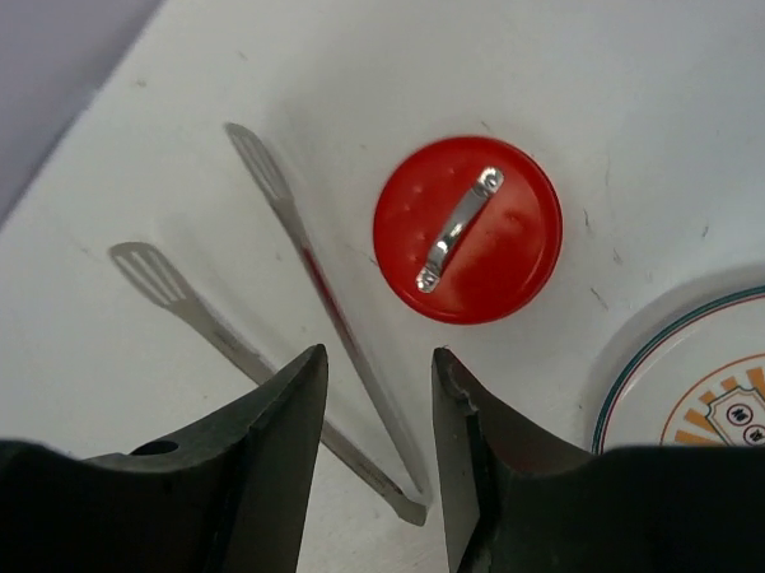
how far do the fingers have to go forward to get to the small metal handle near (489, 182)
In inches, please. 5.4 in
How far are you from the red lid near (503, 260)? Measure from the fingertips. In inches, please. 5.7 in
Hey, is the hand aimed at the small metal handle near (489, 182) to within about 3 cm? no
